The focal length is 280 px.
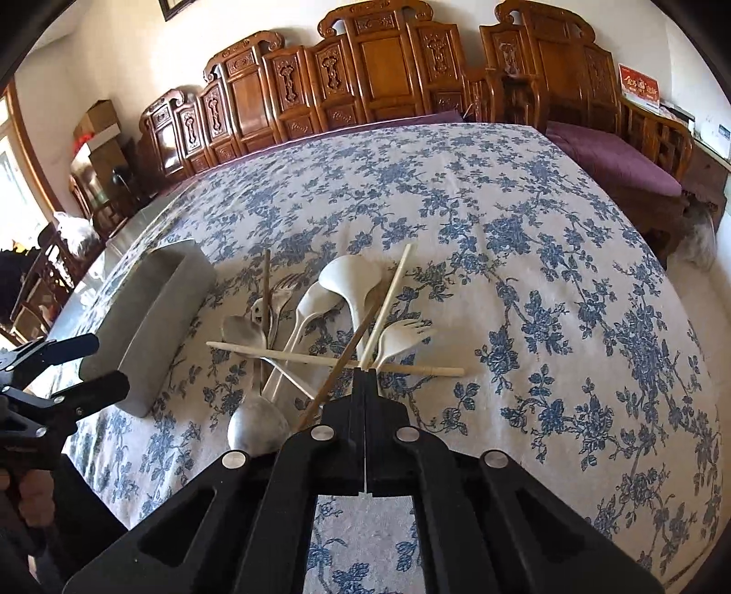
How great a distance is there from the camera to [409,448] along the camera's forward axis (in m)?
0.073

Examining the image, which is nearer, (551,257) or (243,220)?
(551,257)

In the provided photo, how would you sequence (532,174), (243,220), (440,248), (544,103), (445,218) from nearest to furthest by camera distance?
(440,248)
(445,218)
(532,174)
(243,220)
(544,103)

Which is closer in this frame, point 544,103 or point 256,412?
point 256,412

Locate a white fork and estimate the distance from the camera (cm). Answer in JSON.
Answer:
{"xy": [402, 336], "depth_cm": 17.9}

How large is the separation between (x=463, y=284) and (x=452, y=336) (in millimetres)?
52

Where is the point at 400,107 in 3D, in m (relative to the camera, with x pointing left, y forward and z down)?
(-0.162, 1.001, -0.882)

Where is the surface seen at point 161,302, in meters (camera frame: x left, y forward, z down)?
(0.200, 0.226, -0.006)

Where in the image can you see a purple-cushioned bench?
(612, 160)

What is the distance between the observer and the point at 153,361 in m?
0.213

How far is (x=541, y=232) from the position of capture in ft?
0.794

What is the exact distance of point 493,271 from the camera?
0.223 meters

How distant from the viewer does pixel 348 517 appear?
130 mm

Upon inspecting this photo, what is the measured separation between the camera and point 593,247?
0.214 metres

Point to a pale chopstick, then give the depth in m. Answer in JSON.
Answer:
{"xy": [389, 302], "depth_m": 0.204}

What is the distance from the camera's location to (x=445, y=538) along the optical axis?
42 mm

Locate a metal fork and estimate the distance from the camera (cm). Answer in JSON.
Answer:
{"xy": [283, 286], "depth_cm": 26.8}

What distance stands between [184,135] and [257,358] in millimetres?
1811

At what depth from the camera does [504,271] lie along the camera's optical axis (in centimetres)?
22.0

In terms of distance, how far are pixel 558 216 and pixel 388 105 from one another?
110.0 cm

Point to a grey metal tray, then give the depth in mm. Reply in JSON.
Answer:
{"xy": [156, 320], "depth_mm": 219}

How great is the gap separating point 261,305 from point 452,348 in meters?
0.174
